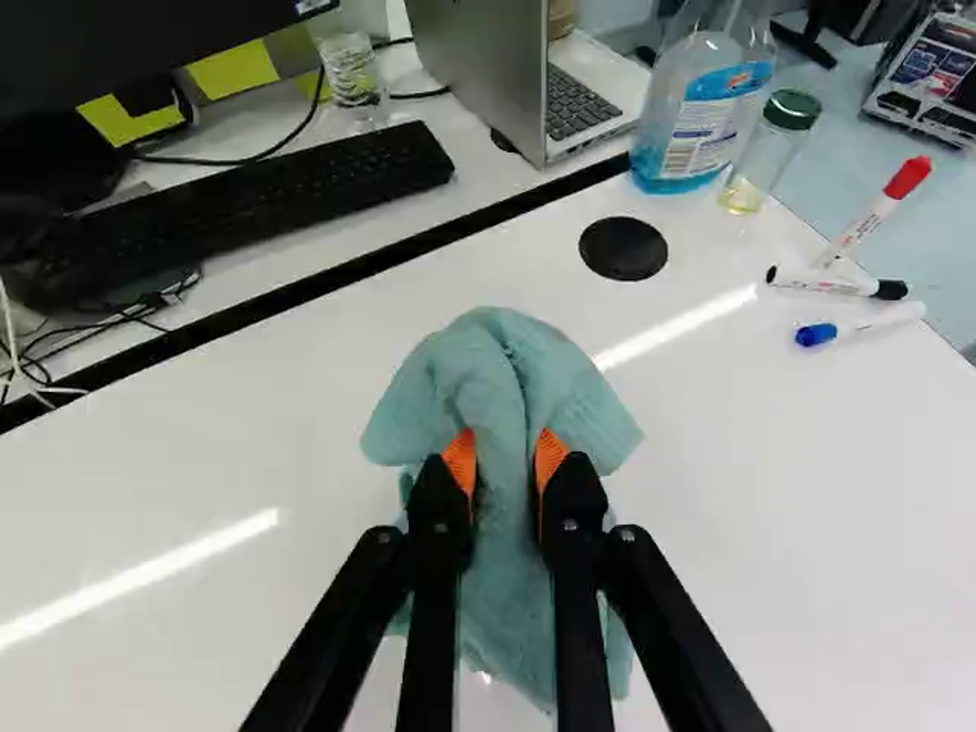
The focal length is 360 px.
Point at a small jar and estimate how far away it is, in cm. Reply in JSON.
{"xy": [770, 150], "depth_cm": 33.0}
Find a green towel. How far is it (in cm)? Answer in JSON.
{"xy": [511, 374], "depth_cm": 14.1}
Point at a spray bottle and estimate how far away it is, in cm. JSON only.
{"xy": [705, 107], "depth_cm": 32.6}
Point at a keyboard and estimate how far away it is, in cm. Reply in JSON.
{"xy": [261, 206], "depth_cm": 37.6}
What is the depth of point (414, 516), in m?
0.117
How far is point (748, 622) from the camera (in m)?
0.232
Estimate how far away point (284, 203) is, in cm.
37.7
